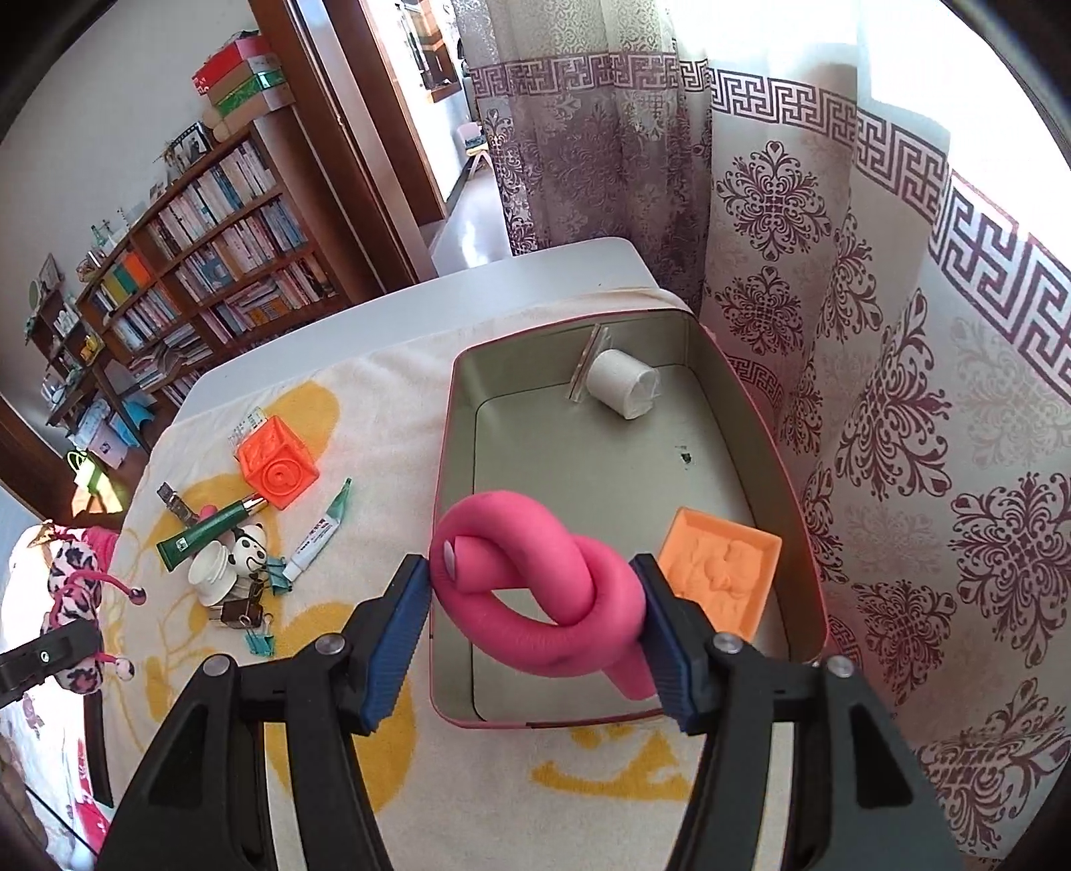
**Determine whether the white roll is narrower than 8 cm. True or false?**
True

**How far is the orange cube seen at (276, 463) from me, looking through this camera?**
30 cm

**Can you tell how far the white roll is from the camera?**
26 cm

